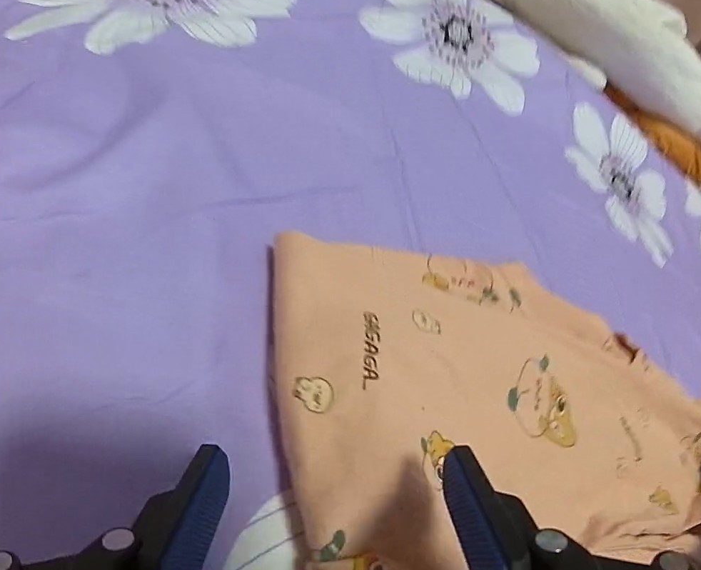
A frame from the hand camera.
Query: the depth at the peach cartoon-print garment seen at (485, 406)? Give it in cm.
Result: 17.3 cm
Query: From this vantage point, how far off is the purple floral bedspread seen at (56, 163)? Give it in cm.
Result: 16.1 cm
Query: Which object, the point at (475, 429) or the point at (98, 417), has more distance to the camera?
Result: The point at (475, 429)
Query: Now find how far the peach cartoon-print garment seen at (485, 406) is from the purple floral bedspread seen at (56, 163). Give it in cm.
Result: 21.7 cm
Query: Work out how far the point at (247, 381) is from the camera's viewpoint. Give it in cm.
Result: 14.6 cm
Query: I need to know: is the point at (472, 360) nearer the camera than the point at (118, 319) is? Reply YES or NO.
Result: NO
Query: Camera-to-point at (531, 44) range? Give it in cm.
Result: 48.2 cm
